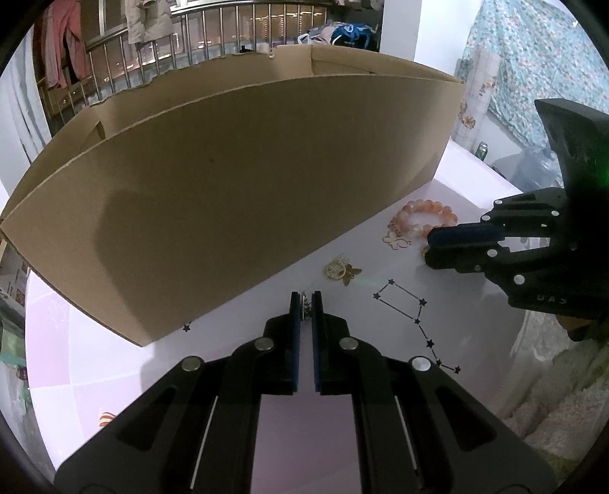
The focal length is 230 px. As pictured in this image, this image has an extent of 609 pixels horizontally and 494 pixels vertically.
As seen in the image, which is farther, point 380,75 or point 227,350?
point 227,350

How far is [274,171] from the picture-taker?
88 mm

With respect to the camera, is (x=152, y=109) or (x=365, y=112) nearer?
(x=365, y=112)

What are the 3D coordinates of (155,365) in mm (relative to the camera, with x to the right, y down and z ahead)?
(-90, 73, 104)

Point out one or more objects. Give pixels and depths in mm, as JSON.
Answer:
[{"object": "butterfly", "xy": [341, 270], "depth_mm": 152}, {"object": "cardboard box", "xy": [227, 197], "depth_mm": 83}]

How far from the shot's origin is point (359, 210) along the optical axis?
16.0cm

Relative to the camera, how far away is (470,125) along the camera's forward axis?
42.36 inches

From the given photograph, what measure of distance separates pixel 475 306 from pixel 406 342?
2.58 inches

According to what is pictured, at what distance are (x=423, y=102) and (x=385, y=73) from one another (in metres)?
0.123

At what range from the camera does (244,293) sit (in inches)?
5.46

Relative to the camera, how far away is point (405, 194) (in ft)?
0.652

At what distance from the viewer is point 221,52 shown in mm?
1496

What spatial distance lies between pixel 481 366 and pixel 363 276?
10.6 centimetres

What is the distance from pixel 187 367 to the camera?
0.206 feet

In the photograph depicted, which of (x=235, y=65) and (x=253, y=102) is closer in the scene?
(x=253, y=102)

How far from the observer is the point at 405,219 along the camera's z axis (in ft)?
0.591

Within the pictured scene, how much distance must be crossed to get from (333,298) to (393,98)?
0.118 m

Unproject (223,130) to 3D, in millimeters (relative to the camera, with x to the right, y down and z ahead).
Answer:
(-25, -35, 63)
